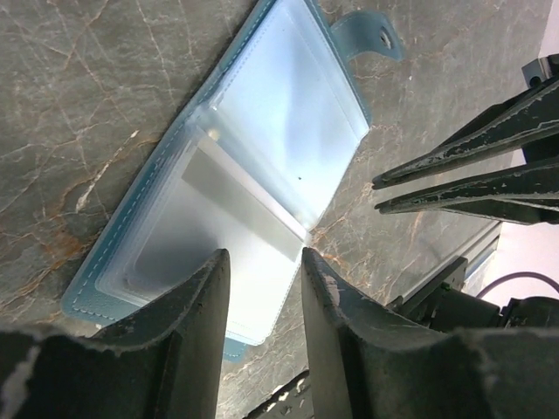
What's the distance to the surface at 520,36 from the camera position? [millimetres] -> 434 millimetres.
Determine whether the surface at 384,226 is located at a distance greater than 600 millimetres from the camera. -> Nope.
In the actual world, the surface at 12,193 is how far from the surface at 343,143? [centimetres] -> 15.0 centimetres.
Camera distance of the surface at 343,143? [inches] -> 7.9 inches.
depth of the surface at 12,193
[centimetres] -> 10.4 centimetres.
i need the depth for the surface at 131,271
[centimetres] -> 12.2 centimetres.
